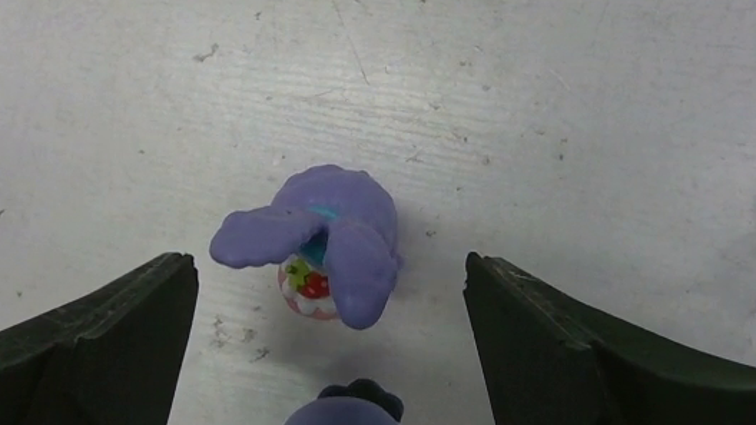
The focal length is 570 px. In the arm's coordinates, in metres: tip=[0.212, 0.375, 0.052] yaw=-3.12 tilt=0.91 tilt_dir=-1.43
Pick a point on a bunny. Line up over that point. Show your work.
Bunny: pixel (328, 225)
Where the gripper would land: (322, 245)
Offset right in the image ≈ 0.005 m
Offset up in the image ≈ 0.006 m
Image right, in the arm's axes = (cos(yaw), sin(yaw)) = (cos(-3.12), sin(-3.12)) = (-1.000, -0.022)
Image up, in the arm's axes = (-sin(yaw), cos(yaw)) = (0.022, -1.000)
Move = offset right × image right + offset up × image up = 0.005 × (-1.000, -0.022) + 0.006 × (0.022, -1.000) = (-0.005, -0.006) m
Goal = tip + move = (0.212, 0.375) + (-0.005, -0.006) = (0.207, 0.369) m
Distance to move = √((-0.005)² + (-0.006)²) = 0.008 m
Already lined up (within 0.02 m)? 0.008 < 0.02, so yes
